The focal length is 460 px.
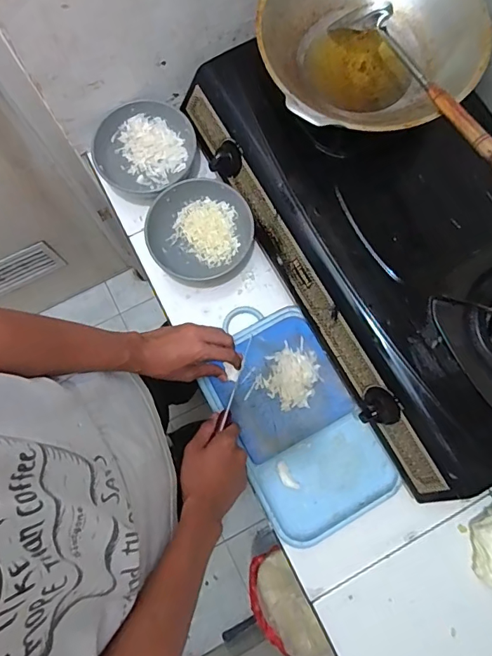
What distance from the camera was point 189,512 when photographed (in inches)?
21.40

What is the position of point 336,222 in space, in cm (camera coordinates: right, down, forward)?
(12.7, -14.9, 63.6)

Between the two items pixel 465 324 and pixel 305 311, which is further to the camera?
pixel 305 311

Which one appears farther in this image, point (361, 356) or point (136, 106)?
point (136, 106)

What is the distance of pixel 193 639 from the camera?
1437 mm

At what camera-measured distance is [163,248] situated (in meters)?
0.720

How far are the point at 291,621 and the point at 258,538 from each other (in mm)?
394

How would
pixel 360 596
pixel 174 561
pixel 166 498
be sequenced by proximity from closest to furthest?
pixel 174 561
pixel 166 498
pixel 360 596

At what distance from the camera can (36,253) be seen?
1190mm

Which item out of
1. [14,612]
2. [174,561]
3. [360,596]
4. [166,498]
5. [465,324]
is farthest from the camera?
[360,596]

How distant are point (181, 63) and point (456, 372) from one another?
60.6 centimetres

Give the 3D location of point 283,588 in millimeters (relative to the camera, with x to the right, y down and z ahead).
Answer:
(82, 577, 1073)

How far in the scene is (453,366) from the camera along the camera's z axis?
0.604 meters

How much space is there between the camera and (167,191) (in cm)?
69.5

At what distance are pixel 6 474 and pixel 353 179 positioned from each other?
2.002ft

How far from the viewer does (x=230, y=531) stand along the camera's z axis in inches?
57.31

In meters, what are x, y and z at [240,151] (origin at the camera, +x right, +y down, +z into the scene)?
(-0.008, -0.265, 0.671)

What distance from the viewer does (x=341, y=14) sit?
0.641 metres

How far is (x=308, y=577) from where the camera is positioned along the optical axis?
0.681 meters

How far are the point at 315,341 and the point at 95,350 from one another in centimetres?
33.7

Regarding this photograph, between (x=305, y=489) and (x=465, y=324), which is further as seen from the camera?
(x=305, y=489)

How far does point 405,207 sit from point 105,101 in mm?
492

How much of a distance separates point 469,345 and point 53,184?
84.1 cm
